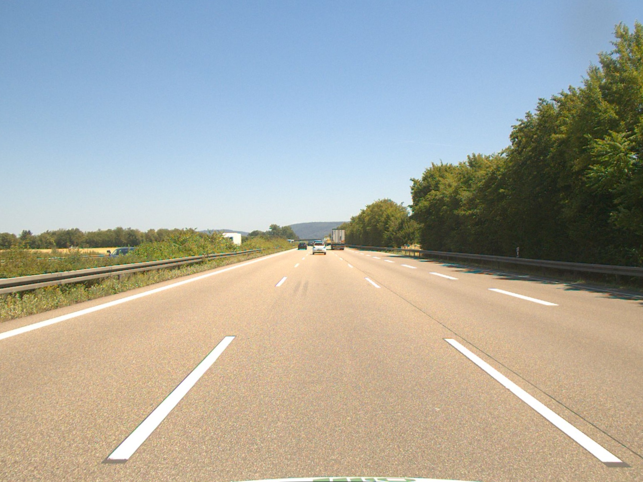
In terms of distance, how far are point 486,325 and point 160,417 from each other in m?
7.97

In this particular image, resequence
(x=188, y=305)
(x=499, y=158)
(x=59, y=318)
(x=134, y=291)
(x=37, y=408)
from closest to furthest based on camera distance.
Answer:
1. (x=37, y=408)
2. (x=59, y=318)
3. (x=188, y=305)
4. (x=134, y=291)
5. (x=499, y=158)

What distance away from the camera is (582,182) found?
107ft

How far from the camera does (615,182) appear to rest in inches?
1132

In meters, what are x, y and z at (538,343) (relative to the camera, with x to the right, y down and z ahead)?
(3.40, 1.53, 10.13)

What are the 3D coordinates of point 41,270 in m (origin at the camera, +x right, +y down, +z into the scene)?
(-6.75, 0.67, 15.72)

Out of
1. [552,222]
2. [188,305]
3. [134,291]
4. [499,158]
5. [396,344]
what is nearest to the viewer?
[396,344]

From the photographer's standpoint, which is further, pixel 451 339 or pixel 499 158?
pixel 499 158

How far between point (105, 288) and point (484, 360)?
12.8m

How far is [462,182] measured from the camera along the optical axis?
53922 mm

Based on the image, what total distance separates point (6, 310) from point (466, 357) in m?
9.17

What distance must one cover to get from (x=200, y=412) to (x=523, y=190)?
34731 millimetres

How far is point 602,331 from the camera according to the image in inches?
450

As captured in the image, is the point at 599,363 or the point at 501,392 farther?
the point at 599,363

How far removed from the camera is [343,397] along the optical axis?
6452 millimetres

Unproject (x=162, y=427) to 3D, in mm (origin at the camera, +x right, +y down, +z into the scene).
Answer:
(-1294, 1448, 5316)

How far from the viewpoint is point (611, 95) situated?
28.1 m

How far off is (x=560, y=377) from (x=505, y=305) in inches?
349

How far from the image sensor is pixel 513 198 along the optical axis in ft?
128

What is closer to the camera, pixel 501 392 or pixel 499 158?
pixel 501 392

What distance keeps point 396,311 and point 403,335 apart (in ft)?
12.6

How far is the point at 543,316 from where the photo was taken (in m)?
13.7

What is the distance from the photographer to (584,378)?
24.3 feet
